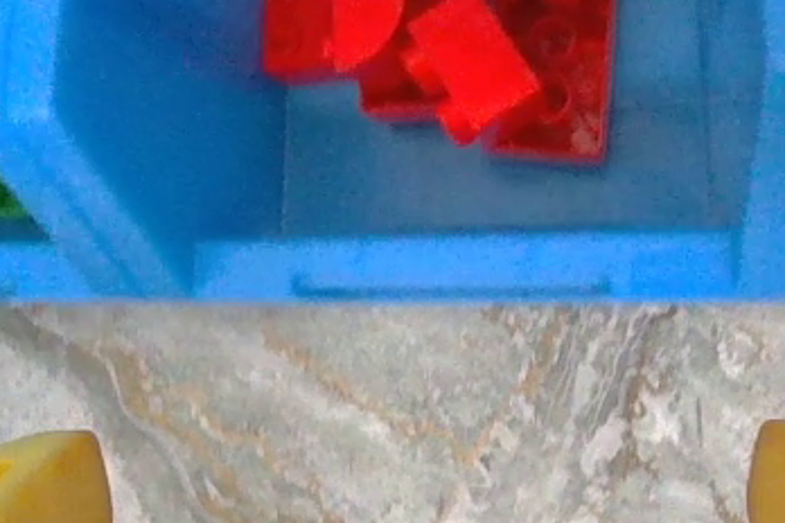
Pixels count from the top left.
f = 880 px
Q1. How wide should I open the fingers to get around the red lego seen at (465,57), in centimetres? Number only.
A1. 2.5

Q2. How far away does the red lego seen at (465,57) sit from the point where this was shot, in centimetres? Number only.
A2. 20.7

